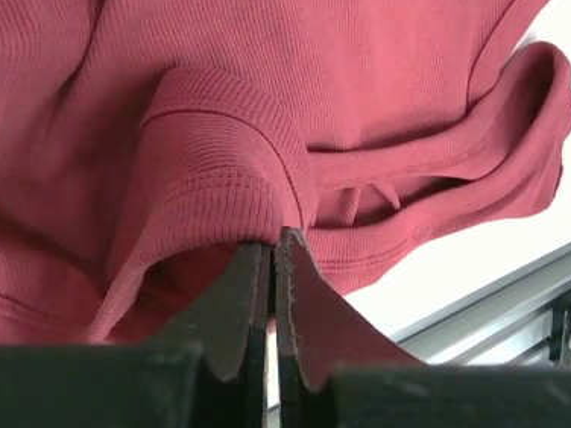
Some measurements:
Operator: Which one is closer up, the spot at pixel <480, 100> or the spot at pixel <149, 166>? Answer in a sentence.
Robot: The spot at pixel <149, 166> is nearer.
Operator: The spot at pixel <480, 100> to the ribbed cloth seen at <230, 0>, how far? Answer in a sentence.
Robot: It's about 6.8 inches.
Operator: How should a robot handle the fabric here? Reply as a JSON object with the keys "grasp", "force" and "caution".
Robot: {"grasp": "pinch a raised fold between the fingertips", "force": "gentle but firm enough that the cloth does not slip", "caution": "lift slowly so the fabric does not snag or stretch"}
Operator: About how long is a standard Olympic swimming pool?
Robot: 50 metres
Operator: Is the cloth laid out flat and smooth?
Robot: No, it is bunched up with raised folds.
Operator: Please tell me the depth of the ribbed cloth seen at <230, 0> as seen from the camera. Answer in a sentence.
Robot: The depth is 7.0 inches.
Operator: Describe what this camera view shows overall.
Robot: A crumpled reddish-pink ribbed cloth, possibly a garment, fills most of the view and lies on a white surface. Dark gripper fingers reach in from the bottom, with their tips at a raised fold of the fabric. Some grey bars or rails are visible at the lower right.
